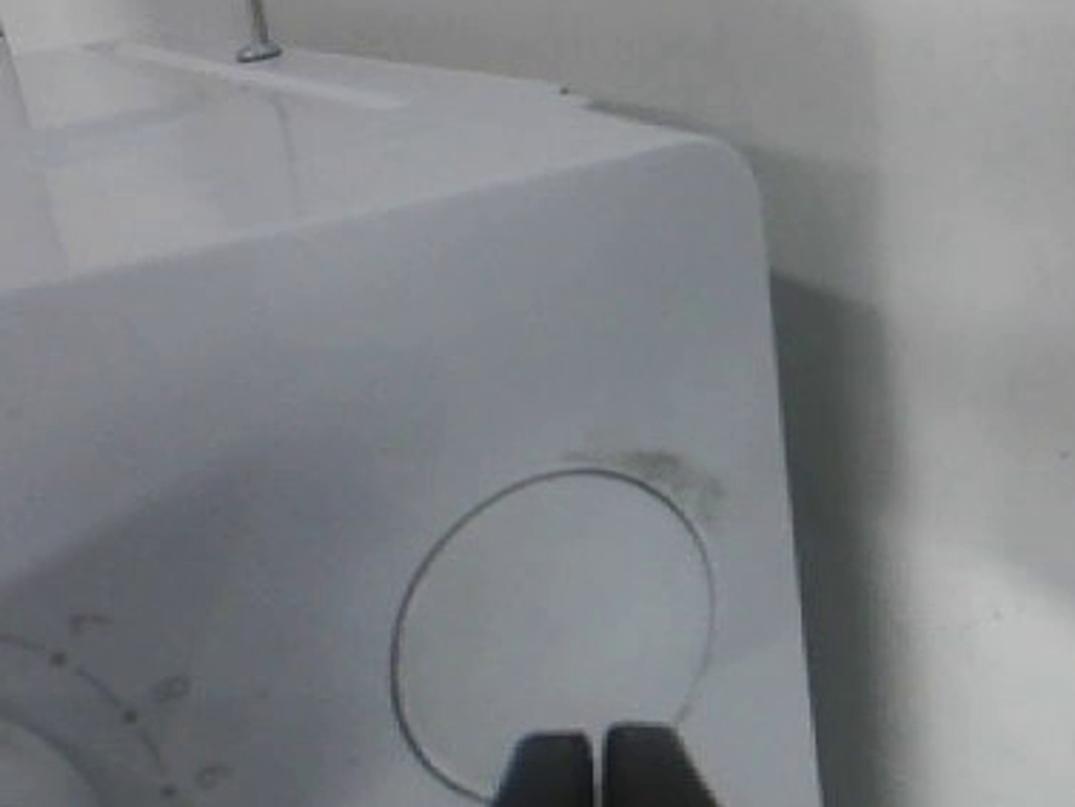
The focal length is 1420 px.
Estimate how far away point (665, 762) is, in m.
0.111
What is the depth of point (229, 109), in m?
0.202
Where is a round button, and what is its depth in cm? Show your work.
Pixel: (554, 614)
Edges: (395, 683), (704, 559)
Apparent size = sqrt((704 - 395)^2 + (683 - 559)^2) = 333 px
Physical size ≈ 3.3 cm
Depth = focal length * physical size / apparent size = 1420 * 3.3 / 333 = 14.1 cm
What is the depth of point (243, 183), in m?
0.143
